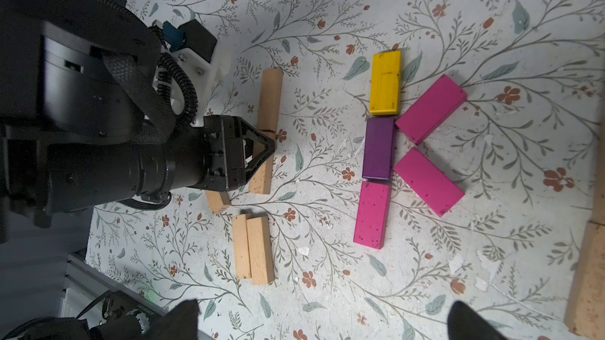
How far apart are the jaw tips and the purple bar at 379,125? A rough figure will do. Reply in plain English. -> It's 198 millimeters.
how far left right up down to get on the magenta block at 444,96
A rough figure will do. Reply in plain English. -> 110 millimeters right and 42 millimeters up in the gripper's own frame.
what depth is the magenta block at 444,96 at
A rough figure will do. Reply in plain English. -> Its depth is about 235 millimeters.
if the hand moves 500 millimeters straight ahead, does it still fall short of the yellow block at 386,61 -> no
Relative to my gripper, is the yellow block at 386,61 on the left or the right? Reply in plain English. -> From what I can see, right.
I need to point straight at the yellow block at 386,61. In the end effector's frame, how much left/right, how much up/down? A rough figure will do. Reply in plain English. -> In the gripper's own frame, pointing the fingers straight at the yellow block at 386,61 calls for a shift of 62 millimeters right and 67 millimeters up.
